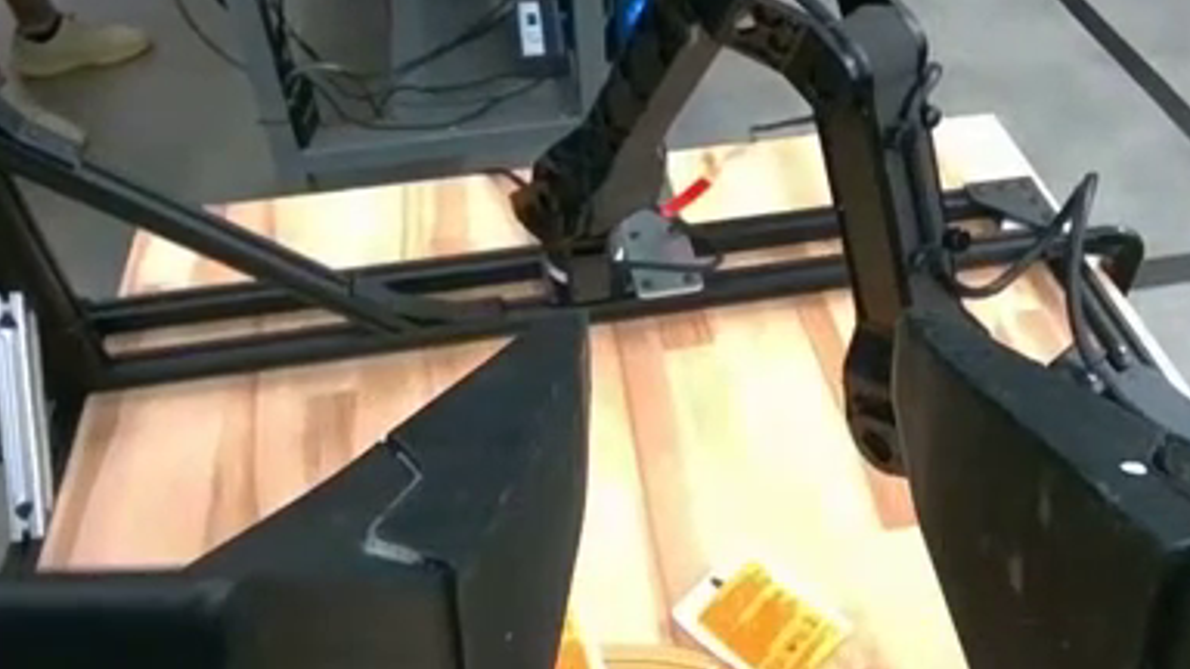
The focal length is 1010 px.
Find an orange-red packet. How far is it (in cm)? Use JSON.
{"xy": [773, 633], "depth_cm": 57.3}
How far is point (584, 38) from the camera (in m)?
1.83
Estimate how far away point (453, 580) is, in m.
0.06
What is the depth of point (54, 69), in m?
2.34
